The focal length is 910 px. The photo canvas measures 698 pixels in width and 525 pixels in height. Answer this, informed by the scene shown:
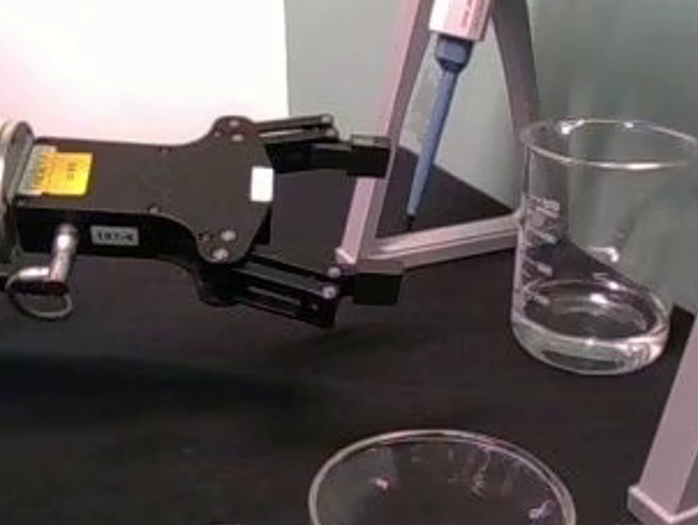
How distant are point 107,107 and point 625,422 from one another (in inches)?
29.80

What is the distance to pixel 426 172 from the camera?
503mm

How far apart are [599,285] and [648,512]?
134mm

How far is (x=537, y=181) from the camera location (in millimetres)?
451

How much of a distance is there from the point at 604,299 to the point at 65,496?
0.27 meters

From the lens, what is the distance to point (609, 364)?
469 millimetres

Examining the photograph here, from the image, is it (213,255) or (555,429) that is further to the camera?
(555,429)

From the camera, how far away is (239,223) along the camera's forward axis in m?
0.34

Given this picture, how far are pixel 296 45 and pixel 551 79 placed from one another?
473 millimetres

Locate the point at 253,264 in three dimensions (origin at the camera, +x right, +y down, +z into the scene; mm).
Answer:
(-35, 1, 338)

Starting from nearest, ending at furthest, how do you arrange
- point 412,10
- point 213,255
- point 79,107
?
point 213,255
point 412,10
point 79,107

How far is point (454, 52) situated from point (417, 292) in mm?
156

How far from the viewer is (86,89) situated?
100.7 centimetres

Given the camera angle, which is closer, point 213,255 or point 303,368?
point 213,255

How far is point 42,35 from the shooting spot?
96.8cm

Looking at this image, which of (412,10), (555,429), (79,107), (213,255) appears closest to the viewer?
(213,255)

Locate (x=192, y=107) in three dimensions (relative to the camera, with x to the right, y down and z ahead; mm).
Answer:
(-179, -178, 1058)

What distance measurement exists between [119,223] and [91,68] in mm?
710

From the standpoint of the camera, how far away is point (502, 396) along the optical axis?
0.45 m

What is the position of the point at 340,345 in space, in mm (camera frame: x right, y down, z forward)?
(-4, 45, 496)

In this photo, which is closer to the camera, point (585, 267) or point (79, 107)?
point (585, 267)

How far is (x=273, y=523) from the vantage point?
363 millimetres

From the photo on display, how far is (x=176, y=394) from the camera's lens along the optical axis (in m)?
0.45
